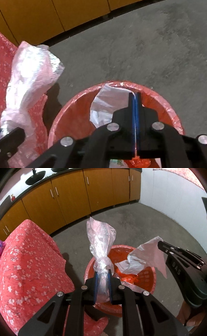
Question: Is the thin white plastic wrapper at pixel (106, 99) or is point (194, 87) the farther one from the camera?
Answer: point (194, 87)

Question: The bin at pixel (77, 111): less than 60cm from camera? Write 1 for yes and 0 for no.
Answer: 1

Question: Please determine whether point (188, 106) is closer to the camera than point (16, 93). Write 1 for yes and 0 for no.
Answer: 0

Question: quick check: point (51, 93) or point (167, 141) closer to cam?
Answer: point (167, 141)

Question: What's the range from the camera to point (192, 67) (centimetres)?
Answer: 62.1cm

